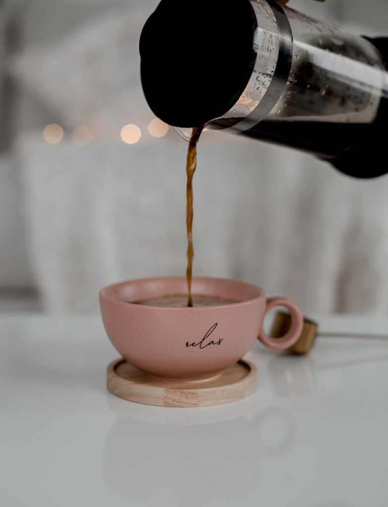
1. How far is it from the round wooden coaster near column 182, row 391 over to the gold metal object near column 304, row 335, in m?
Around 0.150 m
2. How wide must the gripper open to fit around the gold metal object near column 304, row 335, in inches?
Around 1.1 in
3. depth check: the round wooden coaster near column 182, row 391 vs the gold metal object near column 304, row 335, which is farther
The gold metal object
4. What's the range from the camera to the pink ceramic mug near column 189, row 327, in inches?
Around 19.1 in
